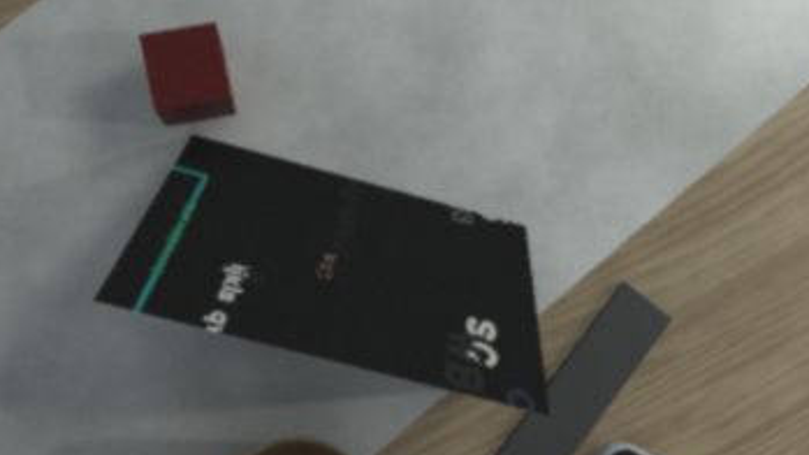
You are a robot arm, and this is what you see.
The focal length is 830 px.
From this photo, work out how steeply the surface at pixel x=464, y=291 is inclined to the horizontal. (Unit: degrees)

52°.

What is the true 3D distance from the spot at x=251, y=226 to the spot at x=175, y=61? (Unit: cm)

6.9 cm.

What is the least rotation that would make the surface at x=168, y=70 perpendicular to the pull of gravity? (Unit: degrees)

0°.

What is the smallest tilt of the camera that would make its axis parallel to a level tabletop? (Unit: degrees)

81°.

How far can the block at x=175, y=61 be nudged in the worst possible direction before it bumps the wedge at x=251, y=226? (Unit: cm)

0.4 cm.

